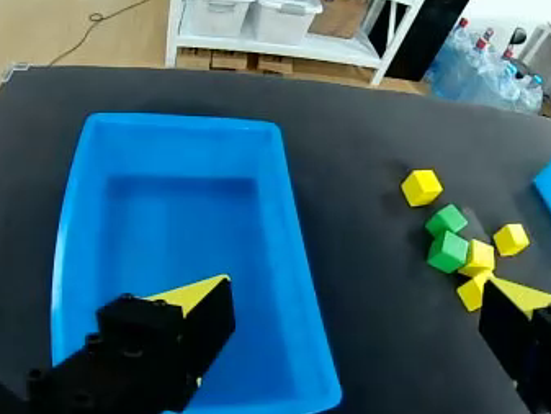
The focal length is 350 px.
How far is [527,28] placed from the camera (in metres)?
1.80

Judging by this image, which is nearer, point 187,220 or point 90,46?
point 187,220

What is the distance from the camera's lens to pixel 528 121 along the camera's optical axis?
587mm

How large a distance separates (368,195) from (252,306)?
0.18 meters

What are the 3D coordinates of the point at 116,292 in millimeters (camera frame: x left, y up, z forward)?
(131, -71, 254)

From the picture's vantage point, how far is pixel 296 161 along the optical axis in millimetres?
375

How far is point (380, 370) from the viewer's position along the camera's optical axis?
0.26 m

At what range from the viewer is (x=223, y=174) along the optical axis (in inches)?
12.94

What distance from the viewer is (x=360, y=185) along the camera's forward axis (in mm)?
374

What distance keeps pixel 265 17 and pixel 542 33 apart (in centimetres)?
216.9

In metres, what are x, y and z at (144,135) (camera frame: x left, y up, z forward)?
(0.113, 0.056, 0.274)

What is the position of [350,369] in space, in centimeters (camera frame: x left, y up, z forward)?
(-5.5, -13.7, 26.2)

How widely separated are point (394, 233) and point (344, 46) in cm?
158.3

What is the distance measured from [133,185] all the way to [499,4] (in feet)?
8.11

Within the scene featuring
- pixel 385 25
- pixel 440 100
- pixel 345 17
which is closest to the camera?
pixel 440 100

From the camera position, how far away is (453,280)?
32.8 cm

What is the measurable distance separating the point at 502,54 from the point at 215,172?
210.5cm

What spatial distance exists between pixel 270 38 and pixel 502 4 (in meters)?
1.65

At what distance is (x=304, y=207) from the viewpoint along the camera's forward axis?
13.55 inches

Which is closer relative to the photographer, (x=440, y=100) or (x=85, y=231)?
(x=85, y=231)

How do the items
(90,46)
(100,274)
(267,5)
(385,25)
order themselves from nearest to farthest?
1. (100,274)
2. (267,5)
3. (90,46)
4. (385,25)

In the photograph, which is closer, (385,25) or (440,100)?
(440,100)

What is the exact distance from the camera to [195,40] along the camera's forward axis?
1.41 meters
